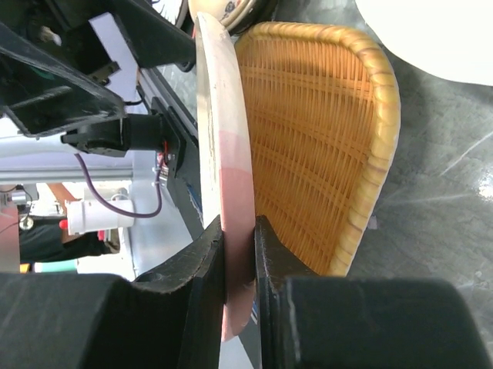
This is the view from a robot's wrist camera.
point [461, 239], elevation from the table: 0 mm
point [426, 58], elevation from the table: 38 mm
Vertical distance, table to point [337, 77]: 16 mm
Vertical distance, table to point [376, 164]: 25 mm
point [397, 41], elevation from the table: 38 mm
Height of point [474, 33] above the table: 35 mm
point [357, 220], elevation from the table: 25 mm
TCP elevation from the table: 82 mm
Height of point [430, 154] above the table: 0 mm
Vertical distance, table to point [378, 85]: 27 mm
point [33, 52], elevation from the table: 171 mm
